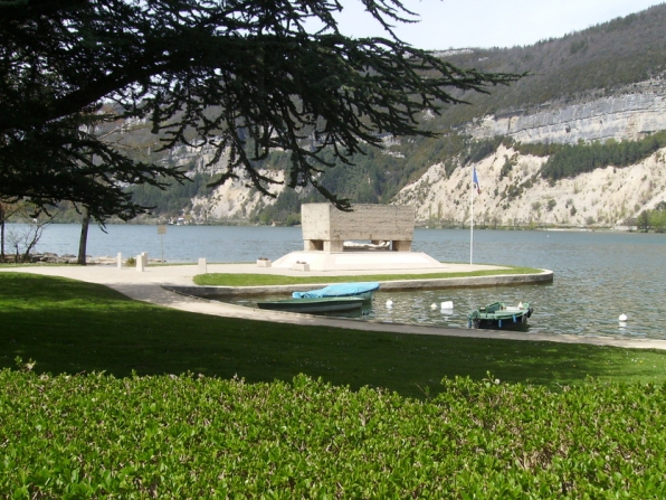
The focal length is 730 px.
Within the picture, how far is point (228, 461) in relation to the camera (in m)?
4.00

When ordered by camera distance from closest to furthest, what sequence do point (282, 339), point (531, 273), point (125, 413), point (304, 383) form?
point (125, 413) → point (304, 383) → point (282, 339) → point (531, 273)

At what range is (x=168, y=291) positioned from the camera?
2517 centimetres

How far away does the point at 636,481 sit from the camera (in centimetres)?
379

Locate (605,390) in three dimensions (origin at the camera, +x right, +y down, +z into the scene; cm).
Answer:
(241, 125, 642)

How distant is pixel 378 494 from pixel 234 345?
894 cm

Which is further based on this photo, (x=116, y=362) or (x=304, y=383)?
(x=116, y=362)

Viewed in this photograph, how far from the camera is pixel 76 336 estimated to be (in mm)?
12026

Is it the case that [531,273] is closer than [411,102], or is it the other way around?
[411,102]

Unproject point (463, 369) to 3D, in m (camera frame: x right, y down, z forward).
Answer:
(1.97, 1.81, 10.98)

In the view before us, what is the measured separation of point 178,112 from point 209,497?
29.4 ft

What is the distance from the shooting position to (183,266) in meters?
38.1

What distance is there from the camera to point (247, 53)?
27.8ft

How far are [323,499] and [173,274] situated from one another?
99.9 feet

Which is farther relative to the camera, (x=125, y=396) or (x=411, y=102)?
(x=411, y=102)

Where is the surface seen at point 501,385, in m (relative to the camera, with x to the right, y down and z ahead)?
(1.55, 1.25, 6.70)

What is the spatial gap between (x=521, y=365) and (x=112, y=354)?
6438 millimetres

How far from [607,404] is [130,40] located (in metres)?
5.91

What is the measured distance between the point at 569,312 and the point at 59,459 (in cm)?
2730

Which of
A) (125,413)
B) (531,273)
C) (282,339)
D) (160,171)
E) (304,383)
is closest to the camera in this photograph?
(125,413)

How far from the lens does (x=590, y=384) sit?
7213 mm

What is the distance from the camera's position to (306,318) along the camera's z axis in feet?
64.0

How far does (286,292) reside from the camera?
29.7 m
